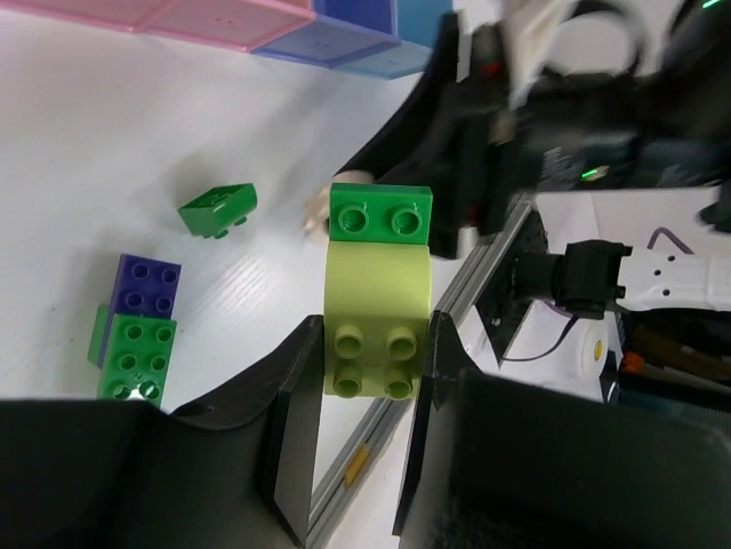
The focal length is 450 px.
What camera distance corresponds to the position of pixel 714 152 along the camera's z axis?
0.199m

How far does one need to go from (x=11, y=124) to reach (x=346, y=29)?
0.190 meters

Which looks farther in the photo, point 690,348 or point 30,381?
point 690,348

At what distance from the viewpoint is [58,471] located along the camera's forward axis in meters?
0.036

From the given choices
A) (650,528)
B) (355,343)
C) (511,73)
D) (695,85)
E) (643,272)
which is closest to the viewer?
(650,528)

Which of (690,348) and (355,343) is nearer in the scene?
(355,343)

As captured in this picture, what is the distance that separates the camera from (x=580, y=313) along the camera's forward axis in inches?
21.30

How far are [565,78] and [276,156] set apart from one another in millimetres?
200

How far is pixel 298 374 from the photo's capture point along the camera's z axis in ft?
0.320

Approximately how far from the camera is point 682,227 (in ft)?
2.410

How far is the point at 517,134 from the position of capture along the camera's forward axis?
0.688ft

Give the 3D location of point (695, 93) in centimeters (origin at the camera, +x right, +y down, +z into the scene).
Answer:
(12.9, -7.3, 17.4)

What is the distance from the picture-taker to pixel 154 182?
0.895ft

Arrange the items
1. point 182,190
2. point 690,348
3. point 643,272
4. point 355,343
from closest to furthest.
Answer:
point 355,343 < point 182,190 < point 643,272 < point 690,348

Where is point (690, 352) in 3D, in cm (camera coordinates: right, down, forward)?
(274.3, 62.5, 374.6)

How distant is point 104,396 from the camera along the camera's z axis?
0.750 ft

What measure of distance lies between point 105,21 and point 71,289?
148mm

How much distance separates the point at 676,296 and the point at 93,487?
0.548 meters

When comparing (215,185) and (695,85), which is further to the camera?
(215,185)

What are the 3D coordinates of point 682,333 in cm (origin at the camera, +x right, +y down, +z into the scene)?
(274.4, 47.3, 384.3)

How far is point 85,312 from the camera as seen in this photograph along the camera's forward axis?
25.2 cm

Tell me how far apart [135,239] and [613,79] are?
0.892 ft

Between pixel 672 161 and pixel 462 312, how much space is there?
1.090 ft
